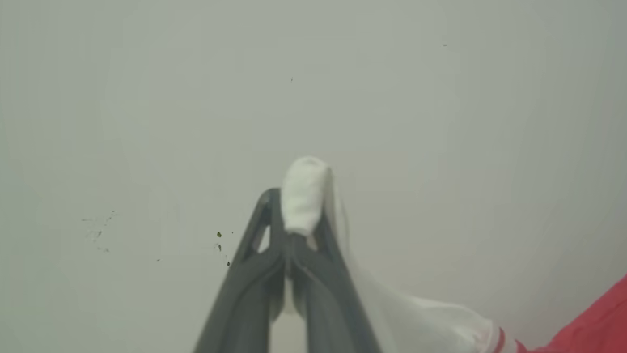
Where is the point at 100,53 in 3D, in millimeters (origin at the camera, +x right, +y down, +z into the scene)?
(-229, -134, 416)

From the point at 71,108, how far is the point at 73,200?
9.8 cm

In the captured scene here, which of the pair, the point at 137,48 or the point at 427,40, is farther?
the point at 427,40

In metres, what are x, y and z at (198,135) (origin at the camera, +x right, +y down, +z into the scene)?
(-0.126, -0.046, 0.432)

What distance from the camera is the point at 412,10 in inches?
19.42

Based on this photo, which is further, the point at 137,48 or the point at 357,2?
the point at 357,2

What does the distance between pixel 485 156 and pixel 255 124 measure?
0.284 meters

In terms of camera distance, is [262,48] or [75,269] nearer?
[75,269]

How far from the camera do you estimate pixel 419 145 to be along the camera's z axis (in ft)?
1.585

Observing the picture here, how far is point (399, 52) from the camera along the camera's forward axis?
49.1 centimetres

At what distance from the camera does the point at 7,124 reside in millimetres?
390

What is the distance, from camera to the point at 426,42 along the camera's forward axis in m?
0.495

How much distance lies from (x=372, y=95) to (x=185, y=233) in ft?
0.885

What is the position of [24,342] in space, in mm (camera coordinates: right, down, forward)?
(-279, 161, 369)

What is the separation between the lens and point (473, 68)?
1.654 ft

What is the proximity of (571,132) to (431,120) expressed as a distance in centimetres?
19.0

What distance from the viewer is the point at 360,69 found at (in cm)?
48.3

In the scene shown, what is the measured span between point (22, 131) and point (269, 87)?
26.2cm

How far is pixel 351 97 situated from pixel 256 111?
4.52 inches

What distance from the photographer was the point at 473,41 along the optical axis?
50.5cm

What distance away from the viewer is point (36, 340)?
14.65 inches

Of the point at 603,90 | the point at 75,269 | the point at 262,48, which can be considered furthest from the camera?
the point at 603,90

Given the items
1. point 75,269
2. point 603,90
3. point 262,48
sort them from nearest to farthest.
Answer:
1. point 75,269
2. point 262,48
3. point 603,90
